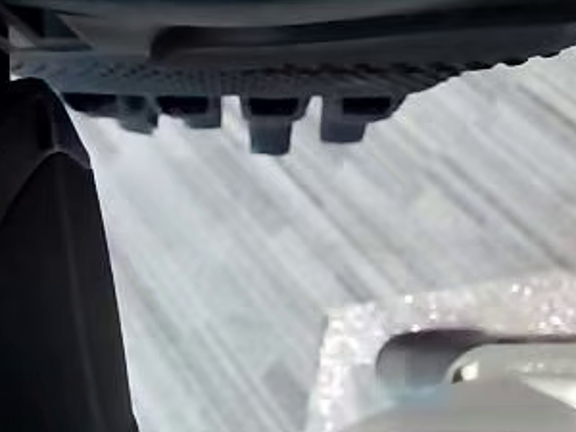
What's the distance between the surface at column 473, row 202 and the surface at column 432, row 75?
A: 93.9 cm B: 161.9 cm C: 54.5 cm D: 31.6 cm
C
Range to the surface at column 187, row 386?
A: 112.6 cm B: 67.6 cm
B
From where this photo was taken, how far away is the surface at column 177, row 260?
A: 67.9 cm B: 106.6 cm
A
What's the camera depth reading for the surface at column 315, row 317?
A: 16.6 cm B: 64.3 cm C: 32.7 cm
B
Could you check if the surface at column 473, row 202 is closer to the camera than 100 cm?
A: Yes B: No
A
